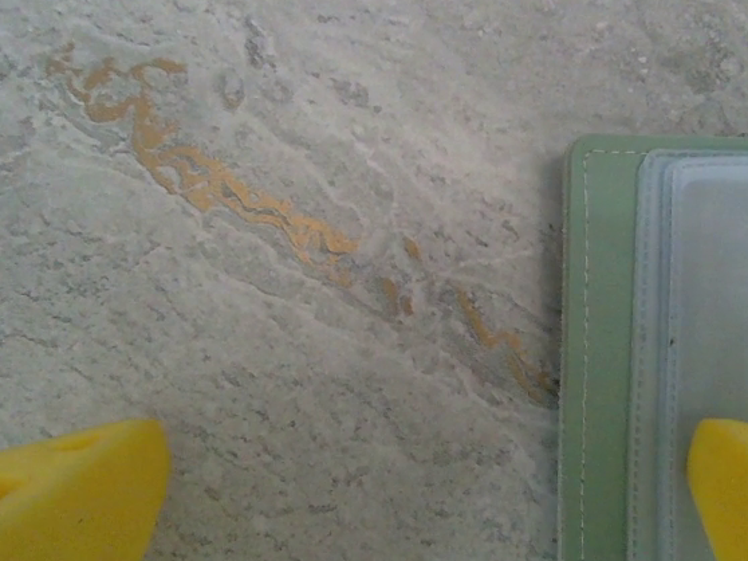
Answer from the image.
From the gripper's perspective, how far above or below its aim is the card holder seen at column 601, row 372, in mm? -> 9 mm up.
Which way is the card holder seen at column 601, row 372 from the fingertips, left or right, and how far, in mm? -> About 33 mm to the right, I think.
